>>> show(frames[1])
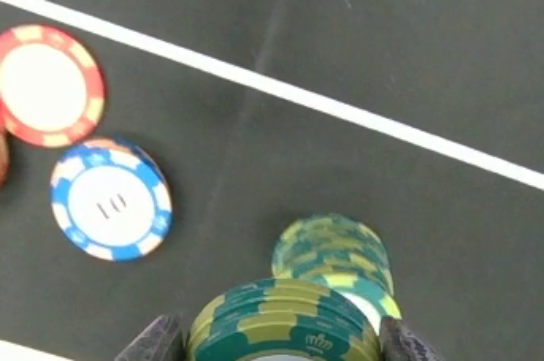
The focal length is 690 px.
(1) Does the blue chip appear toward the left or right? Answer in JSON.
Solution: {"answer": "left"}
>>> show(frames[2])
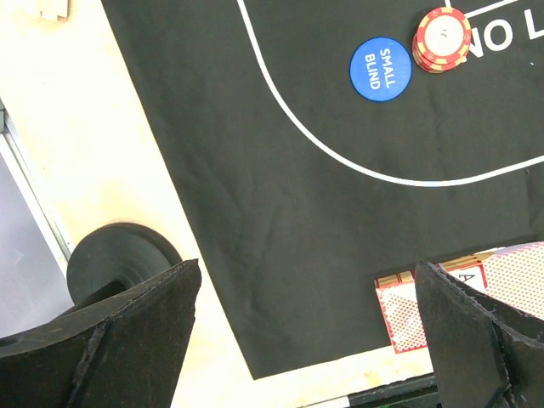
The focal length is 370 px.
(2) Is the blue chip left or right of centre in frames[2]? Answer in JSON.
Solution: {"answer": "right"}
